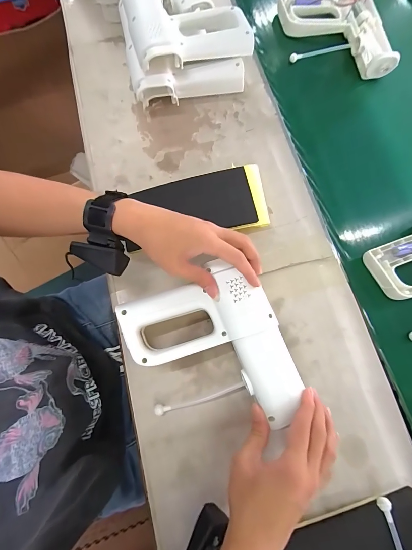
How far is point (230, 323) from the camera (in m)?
0.324
